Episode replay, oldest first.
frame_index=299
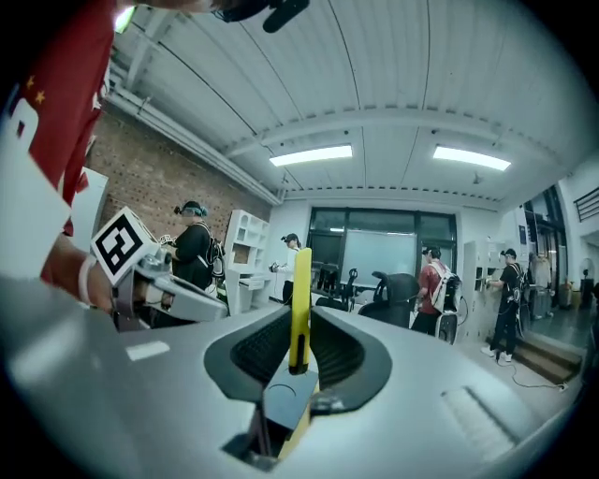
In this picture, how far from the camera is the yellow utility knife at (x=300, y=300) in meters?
Roughly 0.10 metres.
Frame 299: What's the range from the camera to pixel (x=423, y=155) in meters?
Its depth is about 1.52 metres.
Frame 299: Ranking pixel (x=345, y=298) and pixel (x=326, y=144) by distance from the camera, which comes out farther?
Pixel (x=345, y=298) is the farther one.
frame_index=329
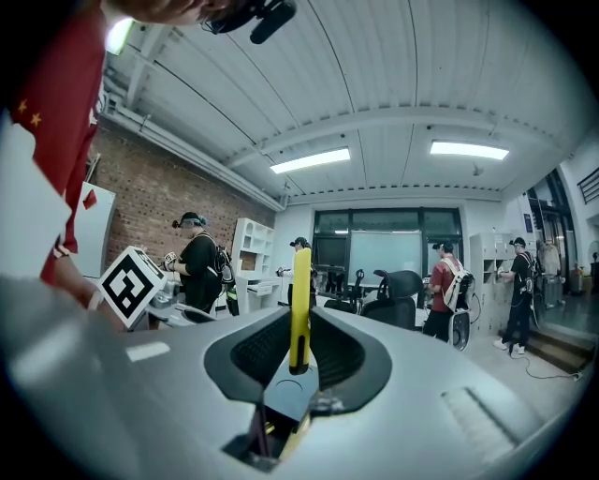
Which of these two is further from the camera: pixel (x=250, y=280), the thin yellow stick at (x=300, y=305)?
Pixel (x=250, y=280) is the more distant one.
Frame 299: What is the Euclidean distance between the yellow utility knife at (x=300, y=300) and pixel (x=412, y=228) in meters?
Just about 3.57 metres.
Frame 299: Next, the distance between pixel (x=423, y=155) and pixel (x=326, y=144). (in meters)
About 1.48 metres, straight-line.
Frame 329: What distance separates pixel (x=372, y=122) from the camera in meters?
Pixel (x=372, y=122) sits about 1.17 metres away.
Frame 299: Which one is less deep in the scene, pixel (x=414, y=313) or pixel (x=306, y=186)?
Pixel (x=414, y=313), I think.
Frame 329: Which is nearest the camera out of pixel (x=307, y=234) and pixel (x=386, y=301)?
That's pixel (x=386, y=301).
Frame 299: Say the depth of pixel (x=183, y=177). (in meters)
I'd estimate 1.71 metres.
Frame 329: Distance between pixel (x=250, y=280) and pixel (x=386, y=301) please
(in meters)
Somewhere around 2.26 metres.
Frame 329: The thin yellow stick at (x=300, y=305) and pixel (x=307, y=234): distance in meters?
3.35 metres or so.
